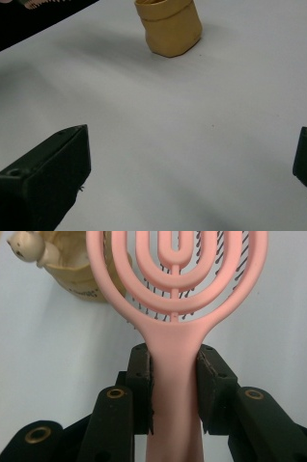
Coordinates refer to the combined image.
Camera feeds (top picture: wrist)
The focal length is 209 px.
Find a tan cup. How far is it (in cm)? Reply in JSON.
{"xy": [169, 25], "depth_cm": 26.6}
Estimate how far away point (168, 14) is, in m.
0.256
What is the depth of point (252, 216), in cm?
14.4
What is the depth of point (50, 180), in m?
0.063
